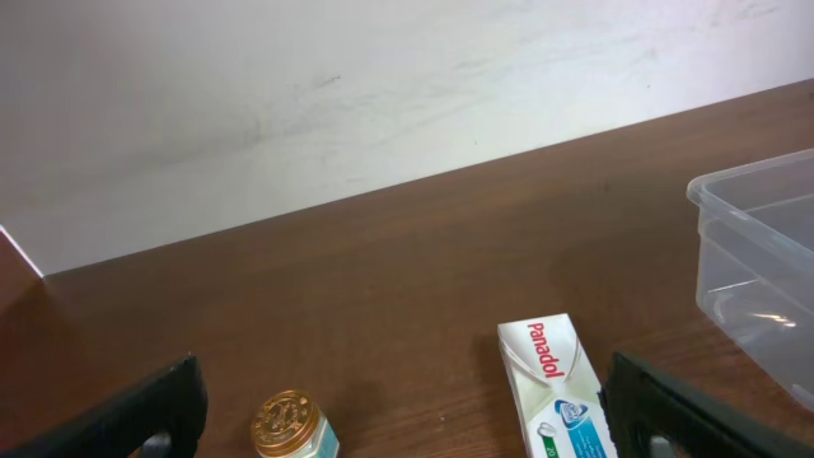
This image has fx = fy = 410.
Input: What forward advance puts the fingertips level with the small gold-lidded jar near [293, 433]?
Output: About 8.6 cm.
Input: What forward advance puts the fingertips level with the container near [753, 199]?
Output: About 18.9 cm.
Input: What forward advance puts the fingertips level with the white Panadol box near [552, 377]?
Output: About 11.6 cm.
Input: In this wrist-cam shot, is the small gold-lidded jar near [293, 433] on the left or the right side of the fingers?
Output: Left.
Input: Please tell me how far I should go up or down in the gripper frame to center on the small gold-lidded jar near [293, 433].
Output: Down by 13.1 cm.
Input: What is the two-direction offset between the gripper axis and the white Panadol box near [552, 377]?
Output: Right by 8.9 cm / down by 11.9 cm.
